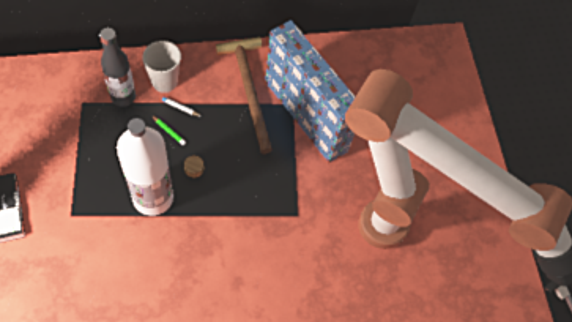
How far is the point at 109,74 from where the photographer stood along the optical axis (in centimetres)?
141.8

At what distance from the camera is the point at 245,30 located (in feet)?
6.719

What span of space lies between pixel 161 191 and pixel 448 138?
574 mm

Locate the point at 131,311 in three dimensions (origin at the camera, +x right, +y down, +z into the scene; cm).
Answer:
(-31.8, 30.7, 131.9)

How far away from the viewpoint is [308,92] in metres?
1.420

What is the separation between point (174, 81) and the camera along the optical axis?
1530 mm

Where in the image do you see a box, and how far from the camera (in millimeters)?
[309,90], 1410 millimeters

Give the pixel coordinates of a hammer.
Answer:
[248,84]

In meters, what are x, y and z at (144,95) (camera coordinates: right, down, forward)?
(-0.339, -0.155, 1.552)

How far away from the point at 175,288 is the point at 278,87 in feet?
1.709

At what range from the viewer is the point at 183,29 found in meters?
1.995

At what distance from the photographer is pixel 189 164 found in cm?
145.2

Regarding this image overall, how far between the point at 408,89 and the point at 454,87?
1.901 ft

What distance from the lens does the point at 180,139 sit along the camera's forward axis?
1.495 metres

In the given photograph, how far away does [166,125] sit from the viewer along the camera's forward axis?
4.959 feet
